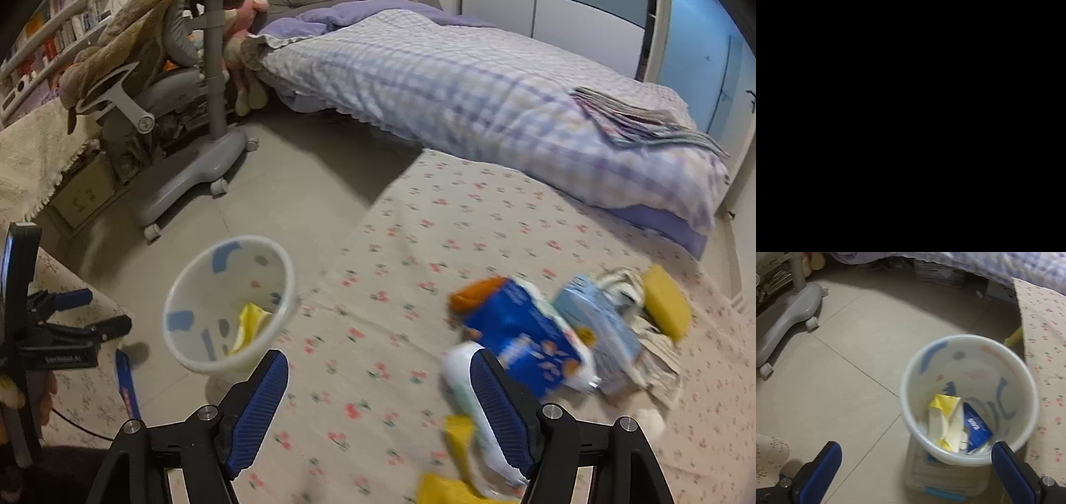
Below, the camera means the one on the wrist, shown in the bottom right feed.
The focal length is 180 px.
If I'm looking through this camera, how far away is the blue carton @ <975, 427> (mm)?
roughly 342 mm
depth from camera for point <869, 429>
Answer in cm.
roughly 50.5 cm
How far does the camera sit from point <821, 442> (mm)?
roughly 486 mm
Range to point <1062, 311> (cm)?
roughly 29.3 cm
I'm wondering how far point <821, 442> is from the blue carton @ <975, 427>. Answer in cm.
roughly 44.4 cm
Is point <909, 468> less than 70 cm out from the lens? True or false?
true
